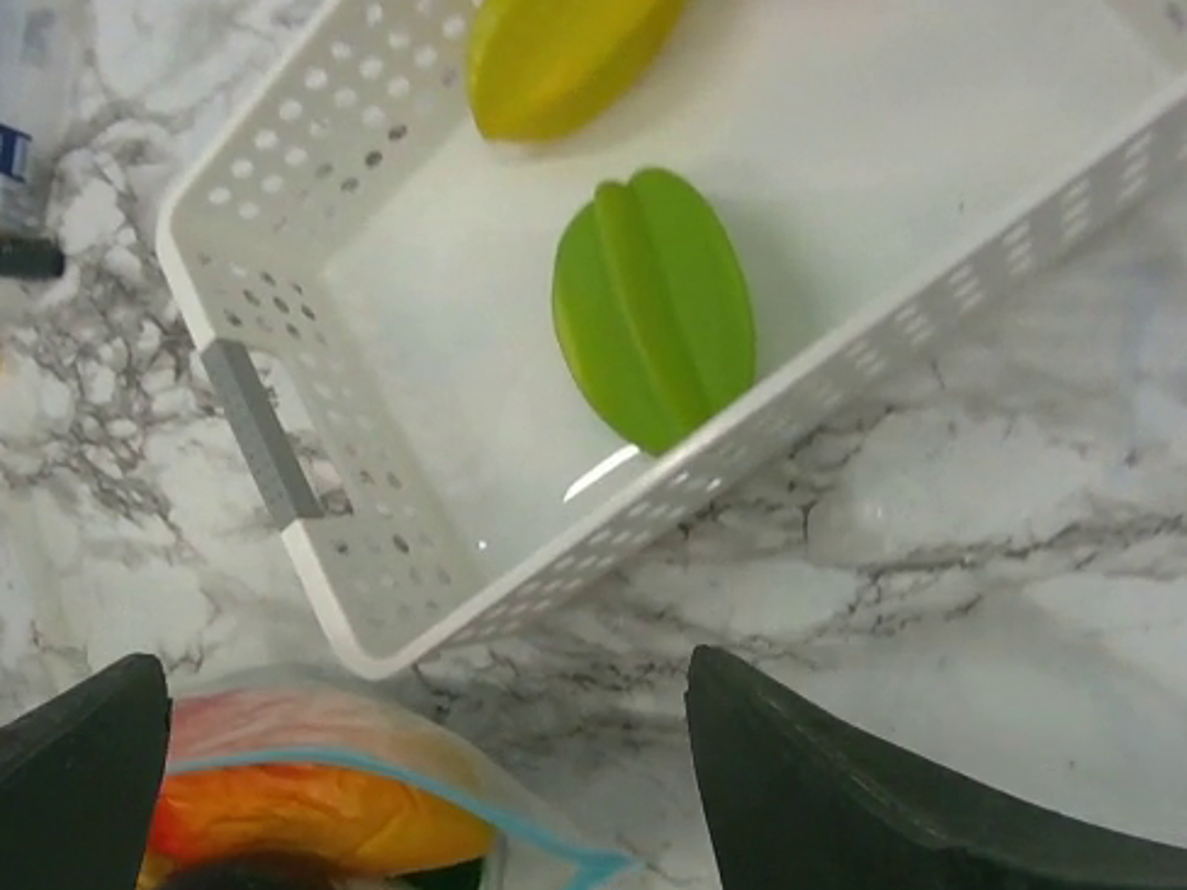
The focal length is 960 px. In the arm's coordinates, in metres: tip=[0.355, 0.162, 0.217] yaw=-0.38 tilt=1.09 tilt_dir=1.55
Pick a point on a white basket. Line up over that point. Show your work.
White basket: pixel (903, 125)
Spot straight below the gripper: (789, 652)
Offset right in the image ≈ 0.047 m
Offset up in the image ≈ 0.163 m
Image right, in the arm's axes = (cos(yaw), sin(yaw)) = (cos(-0.38), sin(-0.38)) = (0.929, -0.371)
Image up, in the arm's axes = (-sin(yaw), cos(yaw)) = (0.371, 0.929)
Move = offset right × image right + offset up × image up = 0.047 × (0.929, -0.371) + 0.163 × (0.371, 0.929) = (0.104, 0.134) m
Goal = tip + move = (0.355, 0.162) + (0.104, 0.134) = (0.459, 0.296) m
Distance to move = √(0.104² + 0.134²) = 0.170 m
Lined up to begin with (within 0.02 m)? 0.170 ≥ 0.02, so no
